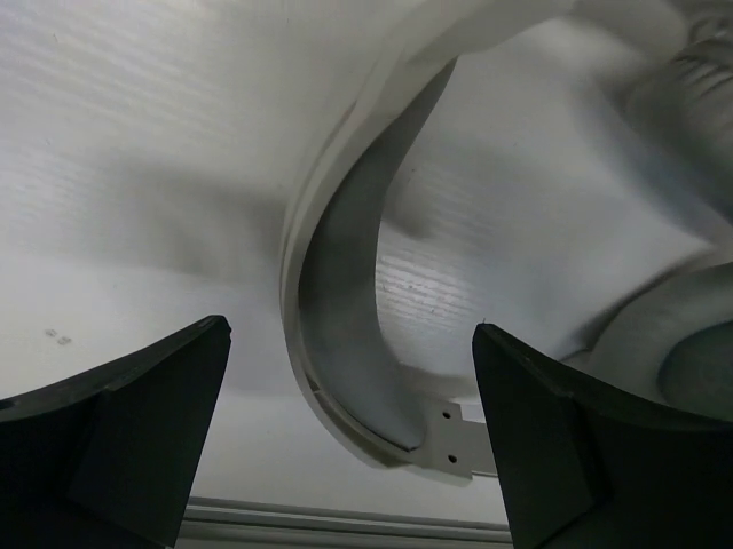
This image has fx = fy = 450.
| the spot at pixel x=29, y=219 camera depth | 5.7 inches |
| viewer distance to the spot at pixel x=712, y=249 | 8.0 inches |
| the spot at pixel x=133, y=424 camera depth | 3.7 inches |
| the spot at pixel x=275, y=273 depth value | 6.7 inches |
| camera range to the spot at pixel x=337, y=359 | 6.2 inches |
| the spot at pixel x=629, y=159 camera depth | 6.8 inches |
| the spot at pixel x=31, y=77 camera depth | 5.0 inches |
